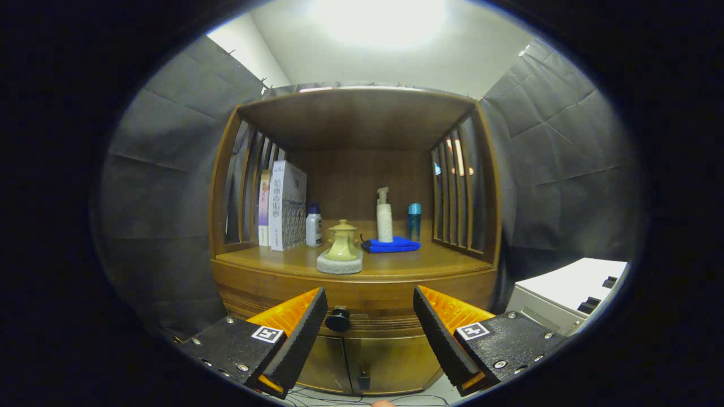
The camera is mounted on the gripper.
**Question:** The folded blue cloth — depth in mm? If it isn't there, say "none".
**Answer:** 447 millimetres

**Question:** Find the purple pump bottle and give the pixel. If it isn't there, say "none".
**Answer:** none

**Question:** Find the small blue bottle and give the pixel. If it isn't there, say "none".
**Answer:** (415, 220)

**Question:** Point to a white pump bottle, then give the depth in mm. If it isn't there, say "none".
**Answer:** (384, 217), 537 millimetres

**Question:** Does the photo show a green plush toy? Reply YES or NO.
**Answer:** NO

